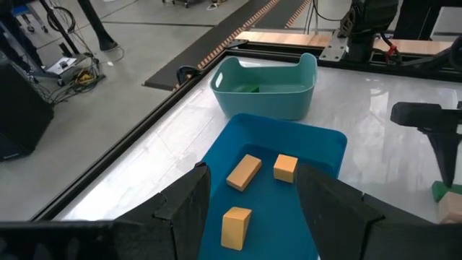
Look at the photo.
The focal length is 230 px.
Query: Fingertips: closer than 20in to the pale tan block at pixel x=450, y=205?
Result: yes
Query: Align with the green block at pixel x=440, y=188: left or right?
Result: right
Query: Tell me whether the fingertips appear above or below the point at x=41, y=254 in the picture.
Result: above
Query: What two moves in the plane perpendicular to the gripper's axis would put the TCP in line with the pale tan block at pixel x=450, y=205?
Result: 9.9in right; 4.9in down
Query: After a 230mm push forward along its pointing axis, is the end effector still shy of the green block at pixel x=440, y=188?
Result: no
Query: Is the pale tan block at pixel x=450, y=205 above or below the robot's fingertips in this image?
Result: below
